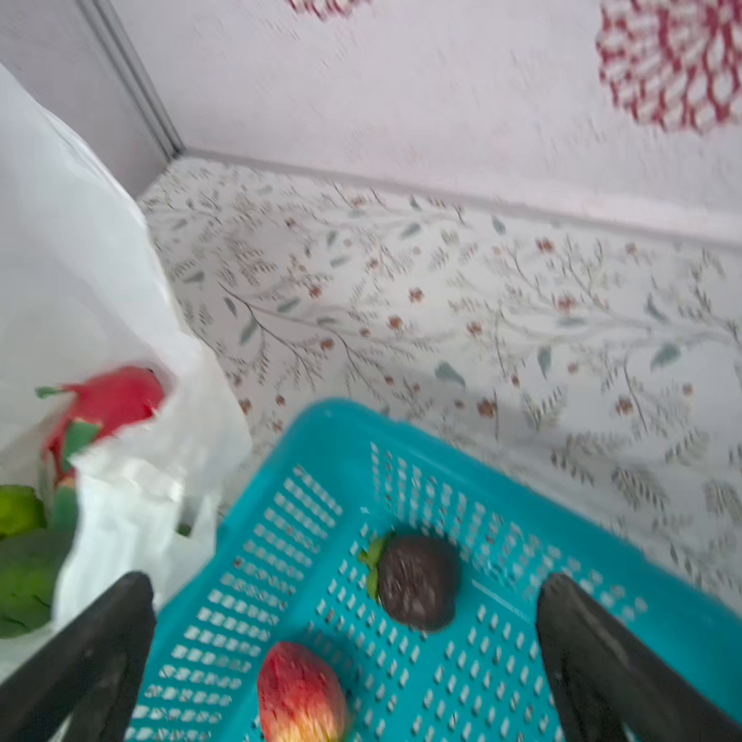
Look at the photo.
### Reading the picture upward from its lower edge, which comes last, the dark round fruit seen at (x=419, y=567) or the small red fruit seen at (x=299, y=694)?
The dark round fruit

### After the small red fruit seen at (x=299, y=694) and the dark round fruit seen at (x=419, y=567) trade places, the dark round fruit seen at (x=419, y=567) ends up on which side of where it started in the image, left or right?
Left

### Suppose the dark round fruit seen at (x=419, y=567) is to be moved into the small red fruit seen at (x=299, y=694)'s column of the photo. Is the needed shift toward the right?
No

